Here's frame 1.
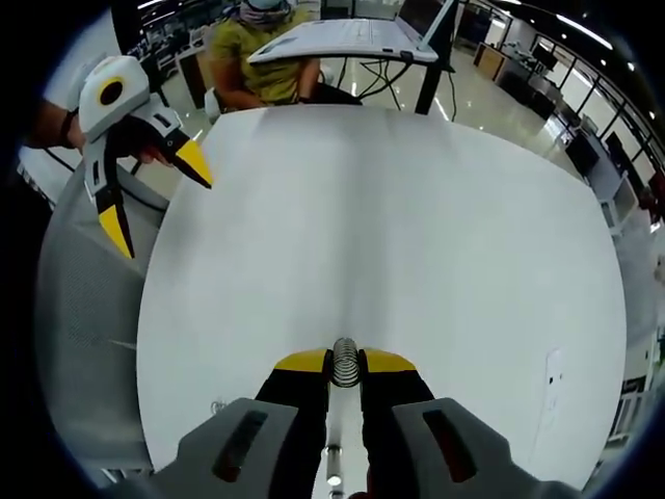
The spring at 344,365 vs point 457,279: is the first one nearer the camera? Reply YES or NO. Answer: YES
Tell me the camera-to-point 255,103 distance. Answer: 26.3 in
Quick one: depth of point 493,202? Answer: 11.0 in
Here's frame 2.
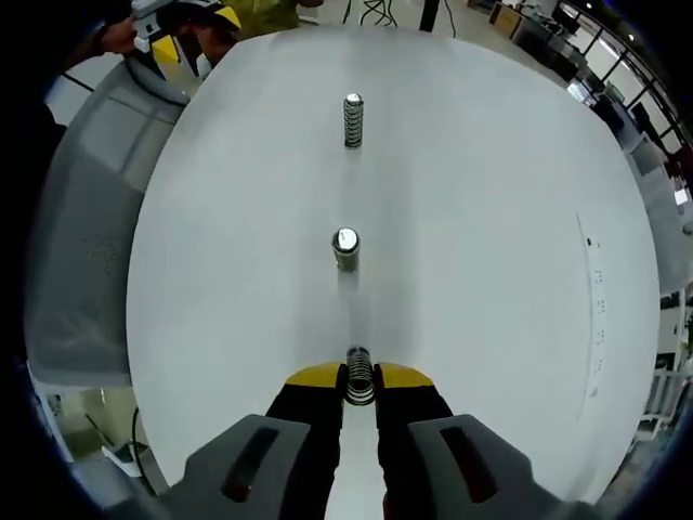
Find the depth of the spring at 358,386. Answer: 4.0 in
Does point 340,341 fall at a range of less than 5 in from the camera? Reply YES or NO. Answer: NO
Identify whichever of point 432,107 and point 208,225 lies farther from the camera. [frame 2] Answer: Point 432,107
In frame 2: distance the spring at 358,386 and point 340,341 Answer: 2.5 in
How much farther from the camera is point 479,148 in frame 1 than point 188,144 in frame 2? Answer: 5.1 in
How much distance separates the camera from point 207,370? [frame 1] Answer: 7.0 in
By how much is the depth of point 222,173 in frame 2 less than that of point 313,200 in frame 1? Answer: 2.7 in
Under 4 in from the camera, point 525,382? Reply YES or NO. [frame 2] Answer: NO
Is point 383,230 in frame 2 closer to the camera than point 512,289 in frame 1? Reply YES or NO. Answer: YES
